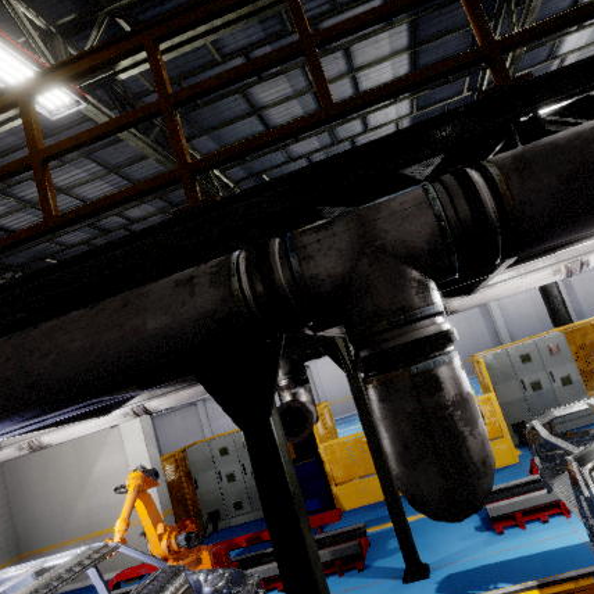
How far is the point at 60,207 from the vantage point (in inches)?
489

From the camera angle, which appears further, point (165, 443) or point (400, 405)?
point (165, 443)

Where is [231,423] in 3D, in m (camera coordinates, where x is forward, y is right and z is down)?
(30.05, -4.16, 8.39)

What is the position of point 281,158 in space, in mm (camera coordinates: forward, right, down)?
(12946, -386, -3996)

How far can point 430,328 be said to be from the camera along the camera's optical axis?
1.94 m

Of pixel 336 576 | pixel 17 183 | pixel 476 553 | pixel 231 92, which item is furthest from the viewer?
pixel 17 183

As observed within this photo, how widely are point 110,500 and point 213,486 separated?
237cm

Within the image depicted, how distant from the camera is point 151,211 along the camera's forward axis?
46.1ft

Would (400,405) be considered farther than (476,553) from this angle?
No

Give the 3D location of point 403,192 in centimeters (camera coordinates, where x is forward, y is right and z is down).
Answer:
(210, 52, -51)

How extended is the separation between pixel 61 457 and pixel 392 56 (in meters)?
12.2

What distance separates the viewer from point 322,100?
2712mm

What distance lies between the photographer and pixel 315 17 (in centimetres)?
813

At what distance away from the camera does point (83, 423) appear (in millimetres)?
7726

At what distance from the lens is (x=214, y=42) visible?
819cm

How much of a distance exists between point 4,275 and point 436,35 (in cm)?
1492

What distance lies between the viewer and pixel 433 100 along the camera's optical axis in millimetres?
11971

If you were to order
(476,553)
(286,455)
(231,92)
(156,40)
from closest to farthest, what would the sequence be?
1. (286,455)
2. (156,40)
3. (476,553)
4. (231,92)

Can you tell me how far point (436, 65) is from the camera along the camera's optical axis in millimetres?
2539

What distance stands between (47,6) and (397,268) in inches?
296

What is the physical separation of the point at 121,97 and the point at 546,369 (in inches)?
423

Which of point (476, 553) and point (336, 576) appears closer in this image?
point (476, 553)

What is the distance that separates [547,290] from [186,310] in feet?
39.1
